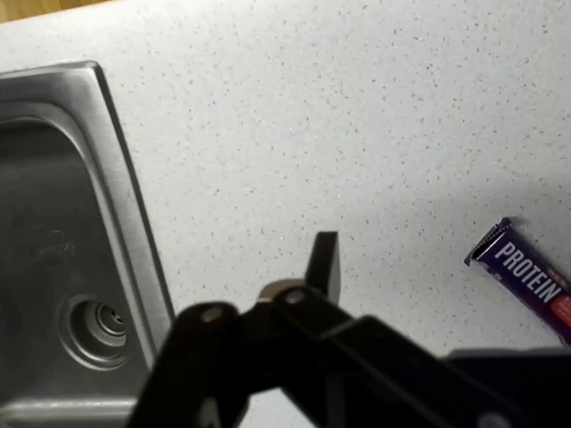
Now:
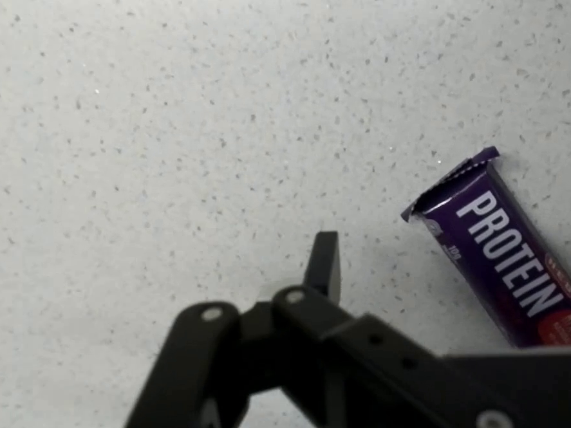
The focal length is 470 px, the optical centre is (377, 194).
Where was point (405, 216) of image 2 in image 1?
[466, 262]
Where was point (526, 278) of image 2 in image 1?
[539, 283]
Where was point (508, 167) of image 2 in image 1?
[518, 223]
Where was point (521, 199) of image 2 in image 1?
[528, 238]
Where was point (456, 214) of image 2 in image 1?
[494, 256]
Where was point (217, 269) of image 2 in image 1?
[360, 307]
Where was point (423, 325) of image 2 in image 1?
[487, 316]
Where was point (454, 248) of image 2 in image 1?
[497, 274]
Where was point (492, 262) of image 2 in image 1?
[519, 278]
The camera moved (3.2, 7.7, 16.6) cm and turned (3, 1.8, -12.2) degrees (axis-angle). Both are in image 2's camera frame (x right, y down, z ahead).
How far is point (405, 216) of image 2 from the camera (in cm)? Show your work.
In image 1: (466, 262)
Lens distortion: small
With the camera's turn undone = (466, 262) rotated by (-3, -1.8, 12.2) degrees = (433, 303)
Shift in y = 303 - 216 = 87 px
Pixels from centre = 303 - 194 = 109 px
Depth = (focal length × move down - pixels from centre × move ahead) / shift = (470 × 7.7 - 109 × 16.6) / 87 = (3619 - 1809.4) / 87 = 1809.6 / 87 = 20.8 cm
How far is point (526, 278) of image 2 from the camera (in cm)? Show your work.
In image 1: (539, 283)
Lens distortion: small
With the camera's turn undone = (539, 283) rotated by (-3, -1.8, 12.2) degrees = (500, 339)
Shift in y = 339 - 278 = 61 px
Pixels from centre = 339 - 194 = 145 px
Depth = (focal length × move down - pixels from centre × move ahead) / shift = (470 × 7.7 - 145 × 16.6) / 61 = (3619 - 2407) / 61 = 1212 / 61 = 19.9 cm
